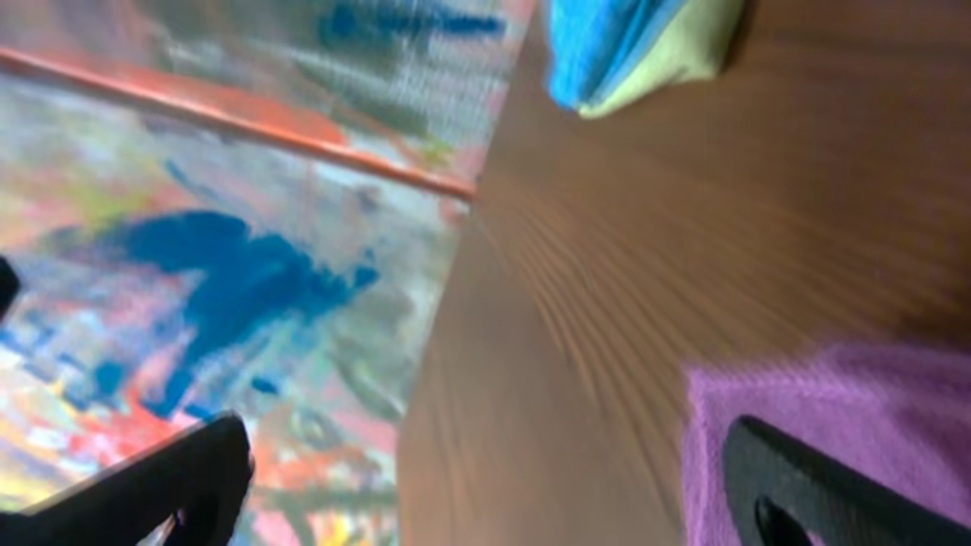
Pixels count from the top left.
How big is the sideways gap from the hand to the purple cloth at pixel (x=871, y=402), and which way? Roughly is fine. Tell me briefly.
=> Probably 0.12m to the right.
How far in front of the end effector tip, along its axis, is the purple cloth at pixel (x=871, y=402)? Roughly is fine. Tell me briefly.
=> 0.05m or so.
